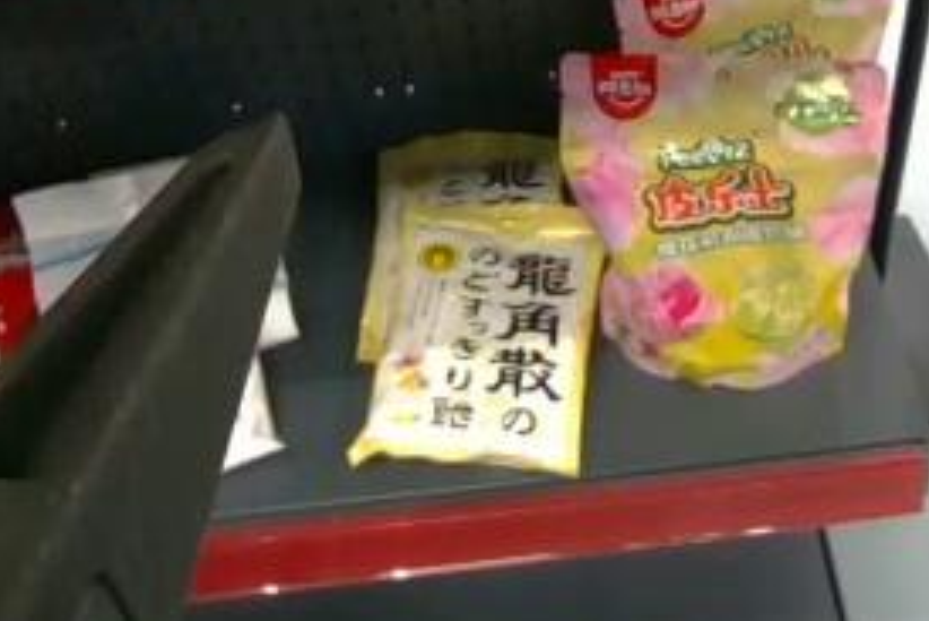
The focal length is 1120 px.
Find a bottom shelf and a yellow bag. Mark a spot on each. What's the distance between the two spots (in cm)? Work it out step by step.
Bottom shelf: at (564, 497), depth ≈ 63.6 cm
Yellow bag: at (483, 293), depth ≈ 69.9 cm
Gap across the image ≈ 12.3 cm
Depth gap = 69.9 - 63.6 = 6.3 cm
Distance = √(gap across the image² + depth gap²) = √(12.3² + 6.3²) = 13.8 cm
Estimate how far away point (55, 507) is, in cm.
7.5
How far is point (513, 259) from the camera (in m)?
0.718
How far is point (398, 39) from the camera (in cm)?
77.8
